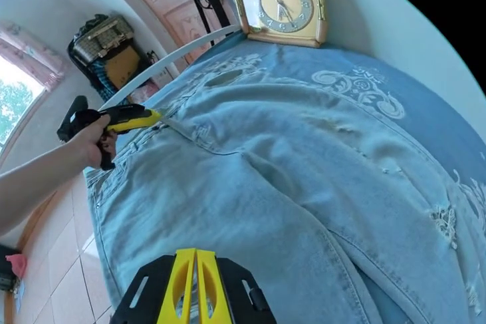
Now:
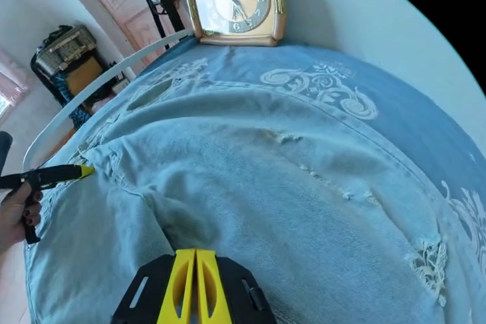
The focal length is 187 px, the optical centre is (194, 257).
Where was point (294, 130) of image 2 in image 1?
[346, 123]
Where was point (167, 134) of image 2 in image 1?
[250, 113]
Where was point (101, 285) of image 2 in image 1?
[199, 223]
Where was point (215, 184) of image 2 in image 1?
[296, 153]
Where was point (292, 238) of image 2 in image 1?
[352, 192]
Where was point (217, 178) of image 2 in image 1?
[297, 149]
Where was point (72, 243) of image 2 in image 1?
[159, 194]
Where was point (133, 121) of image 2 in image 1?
[215, 98]
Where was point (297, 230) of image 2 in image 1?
[355, 187]
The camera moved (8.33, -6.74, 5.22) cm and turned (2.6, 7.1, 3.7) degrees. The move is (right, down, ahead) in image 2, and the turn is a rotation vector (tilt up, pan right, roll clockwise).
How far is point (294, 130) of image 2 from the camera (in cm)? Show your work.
In image 1: (346, 123)
Lens distortion: too large to triangulate
Depth ≈ 17.9 cm
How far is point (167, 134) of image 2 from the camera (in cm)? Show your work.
In image 1: (250, 113)
Lens distortion: too large to triangulate
Depth ≈ 22.0 cm
